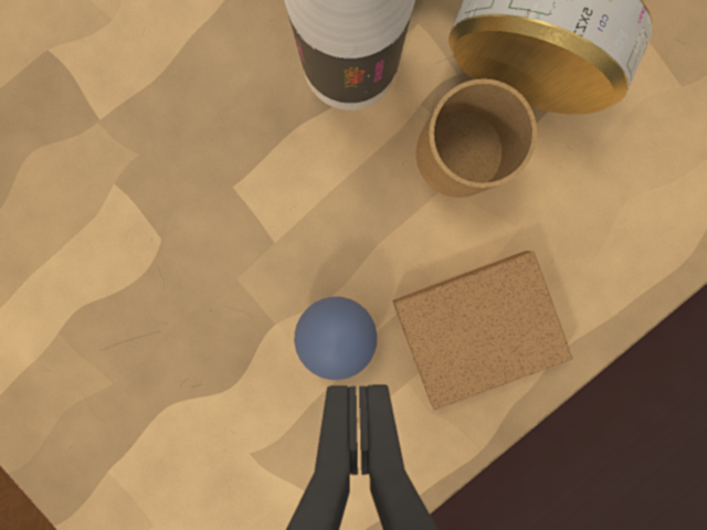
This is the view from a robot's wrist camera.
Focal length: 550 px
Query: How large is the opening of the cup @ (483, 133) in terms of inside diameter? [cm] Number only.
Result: 4
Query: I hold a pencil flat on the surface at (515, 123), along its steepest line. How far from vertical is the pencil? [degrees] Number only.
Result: 0
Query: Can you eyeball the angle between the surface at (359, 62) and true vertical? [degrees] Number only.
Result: 0
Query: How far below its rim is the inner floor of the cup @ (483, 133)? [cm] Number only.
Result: 5
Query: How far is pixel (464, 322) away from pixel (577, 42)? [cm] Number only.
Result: 14
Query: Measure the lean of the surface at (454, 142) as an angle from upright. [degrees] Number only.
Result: 90
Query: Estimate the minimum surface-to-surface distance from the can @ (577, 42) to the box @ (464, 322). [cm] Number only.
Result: 7
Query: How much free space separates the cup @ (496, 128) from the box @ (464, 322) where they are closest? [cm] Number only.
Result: 4
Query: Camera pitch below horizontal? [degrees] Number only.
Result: 88
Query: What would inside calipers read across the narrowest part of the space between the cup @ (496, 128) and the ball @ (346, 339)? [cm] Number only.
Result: 7
